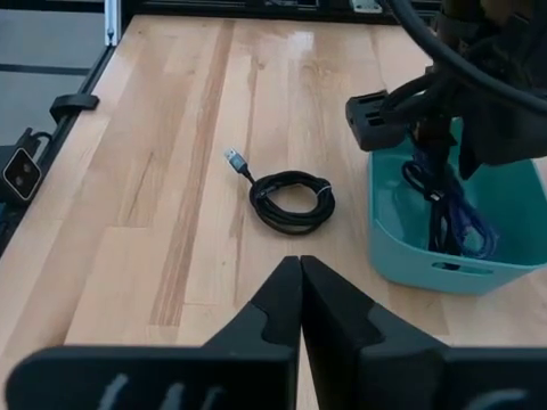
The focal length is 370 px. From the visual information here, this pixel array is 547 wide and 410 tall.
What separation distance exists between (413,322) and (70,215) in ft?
1.136

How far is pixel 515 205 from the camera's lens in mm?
355

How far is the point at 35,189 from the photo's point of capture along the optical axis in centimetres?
38.9

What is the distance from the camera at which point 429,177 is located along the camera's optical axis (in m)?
0.388

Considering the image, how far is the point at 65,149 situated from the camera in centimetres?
43.5

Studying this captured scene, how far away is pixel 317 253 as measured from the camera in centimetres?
36.0

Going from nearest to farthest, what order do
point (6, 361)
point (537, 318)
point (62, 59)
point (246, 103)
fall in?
1. point (6, 361)
2. point (537, 318)
3. point (246, 103)
4. point (62, 59)

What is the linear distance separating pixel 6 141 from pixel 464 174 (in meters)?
1.901

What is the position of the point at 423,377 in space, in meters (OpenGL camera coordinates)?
(0.016, -0.018, -0.040)

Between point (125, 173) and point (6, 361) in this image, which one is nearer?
point (6, 361)

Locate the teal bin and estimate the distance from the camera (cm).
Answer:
[515,246], 34.1 cm

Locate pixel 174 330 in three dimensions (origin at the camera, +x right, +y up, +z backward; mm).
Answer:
(-83, -105, -306)

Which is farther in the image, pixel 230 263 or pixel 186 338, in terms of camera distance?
pixel 230 263

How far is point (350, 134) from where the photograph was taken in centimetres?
47.2

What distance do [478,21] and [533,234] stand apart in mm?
192

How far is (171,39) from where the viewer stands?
60.1 cm

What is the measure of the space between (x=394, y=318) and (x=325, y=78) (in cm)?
52.5

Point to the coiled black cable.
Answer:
[291,204]

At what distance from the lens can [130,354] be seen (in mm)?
35
